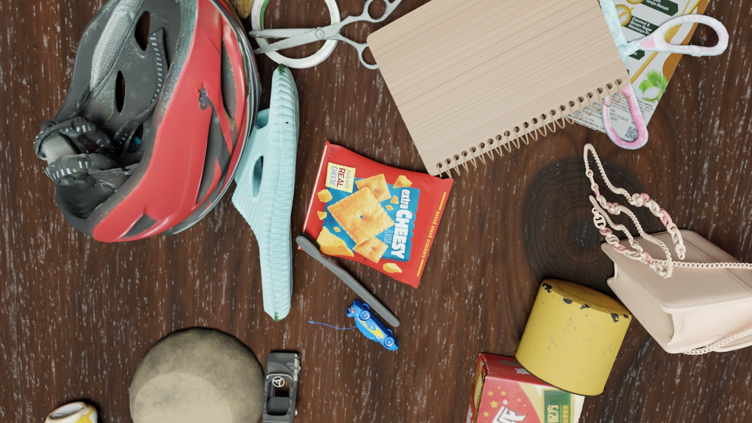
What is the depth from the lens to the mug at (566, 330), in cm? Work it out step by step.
Opposite edges: (592, 288), (553, 386)
Actual span across the line of sight: about 11.6 cm
Span in the image = sqrt((592 - 553)^2 + (386 - 288)^2) = 105 px
Focal length: about 540 px
Distance from the camera = focal length * actual span / span in the image = 540 * 11.6 / 105 = 59.7 cm
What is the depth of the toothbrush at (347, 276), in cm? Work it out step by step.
Opposite edges: (296, 236), (399, 324)
Actual span across the line of sight: about 15.5 cm
Span in the image = sqrt((399 - 296)^2 + (324 - 236)^2) = 135 px
Distance from the camera = focal length * actual span / span in the image = 540 * 15.5 / 135 = 62.0 cm
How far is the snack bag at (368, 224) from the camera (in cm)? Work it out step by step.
Opposite edges: (311, 195), (435, 234)
Actual span across the line of sight: about 14.5 cm
Span in the image = sqrt((435 - 311)^2 + (234 - 195)^2) = 130 px
Distance from the camera = focal length * actual span / span in the image = 540 * 14.5 / 130 = 60.2 cm
